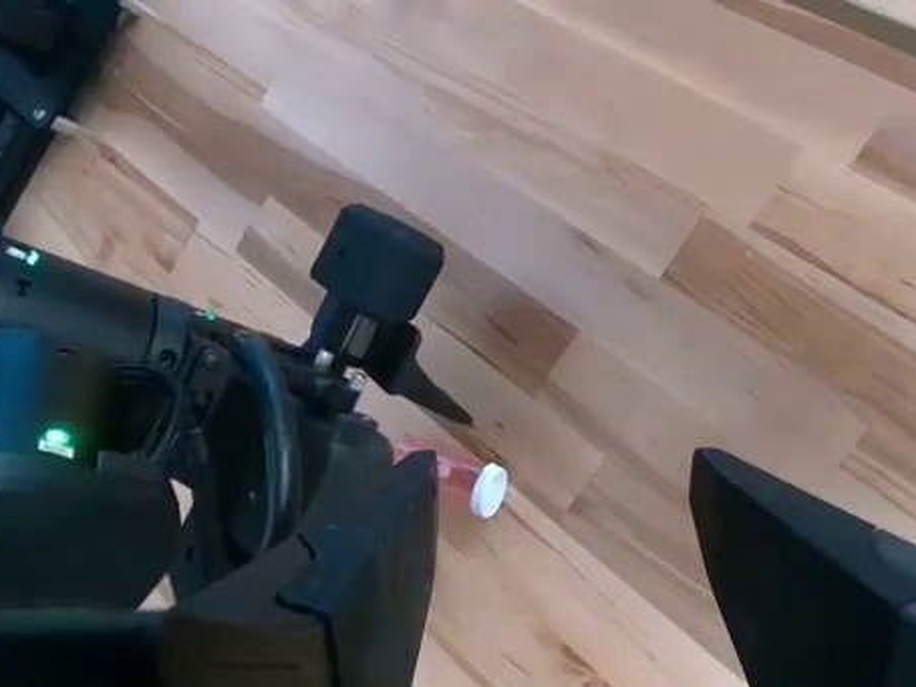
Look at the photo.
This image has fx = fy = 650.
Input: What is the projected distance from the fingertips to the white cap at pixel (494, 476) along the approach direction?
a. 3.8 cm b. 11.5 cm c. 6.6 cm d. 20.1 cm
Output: d
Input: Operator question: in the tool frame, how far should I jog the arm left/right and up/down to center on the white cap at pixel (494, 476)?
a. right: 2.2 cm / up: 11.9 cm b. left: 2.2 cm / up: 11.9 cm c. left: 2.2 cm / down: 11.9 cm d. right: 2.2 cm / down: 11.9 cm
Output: c
